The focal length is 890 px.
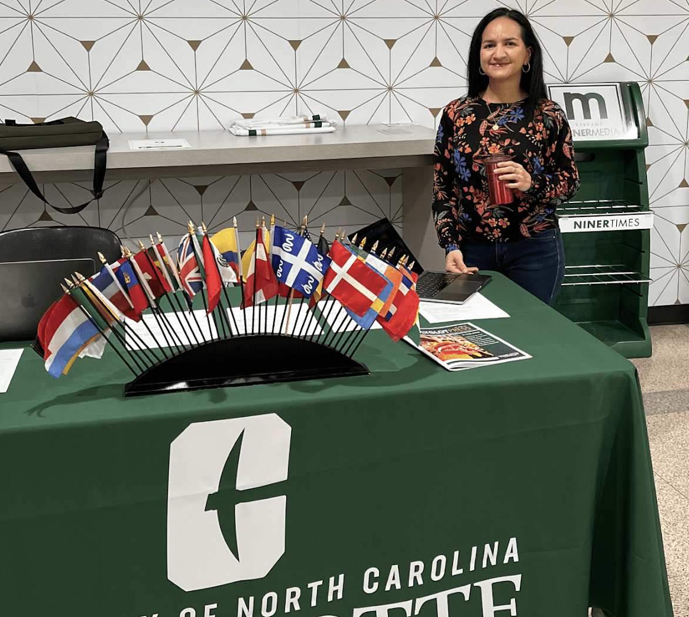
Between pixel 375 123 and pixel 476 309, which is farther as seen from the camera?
pixel 375 123

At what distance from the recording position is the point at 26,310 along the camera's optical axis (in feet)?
6.94

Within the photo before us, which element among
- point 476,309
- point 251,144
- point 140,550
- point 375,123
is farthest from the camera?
point 375,123

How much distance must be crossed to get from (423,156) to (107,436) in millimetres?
2474

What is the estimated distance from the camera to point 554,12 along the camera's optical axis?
4.42 m

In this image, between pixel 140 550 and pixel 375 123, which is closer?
pixel 140 550

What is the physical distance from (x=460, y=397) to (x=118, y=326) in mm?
726

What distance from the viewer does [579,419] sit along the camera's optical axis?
6.15ft

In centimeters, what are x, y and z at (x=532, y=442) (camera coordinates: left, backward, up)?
(-40, -187, -29)

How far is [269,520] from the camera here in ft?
5.86

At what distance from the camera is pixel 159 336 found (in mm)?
2097

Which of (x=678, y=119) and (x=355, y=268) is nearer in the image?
(x=355, y=268)

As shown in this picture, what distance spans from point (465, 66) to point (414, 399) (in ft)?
9.92

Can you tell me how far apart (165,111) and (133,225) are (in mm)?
559

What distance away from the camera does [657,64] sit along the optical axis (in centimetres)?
458

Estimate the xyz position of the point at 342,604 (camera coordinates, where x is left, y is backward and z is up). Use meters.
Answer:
(0.01, -1.88, -0.64)

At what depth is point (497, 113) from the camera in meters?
3.00

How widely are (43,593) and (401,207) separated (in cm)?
310

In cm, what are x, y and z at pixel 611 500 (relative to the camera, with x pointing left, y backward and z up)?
(-60, -197, -43)

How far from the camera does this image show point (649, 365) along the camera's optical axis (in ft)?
14.1

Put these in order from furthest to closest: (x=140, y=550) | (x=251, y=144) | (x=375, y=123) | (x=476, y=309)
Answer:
(x=375, y=123)
(x=251, y=144)
(x=476, y=309)
(x=140, y=550)

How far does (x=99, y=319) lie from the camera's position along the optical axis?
1.80 meters

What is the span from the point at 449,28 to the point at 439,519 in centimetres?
305
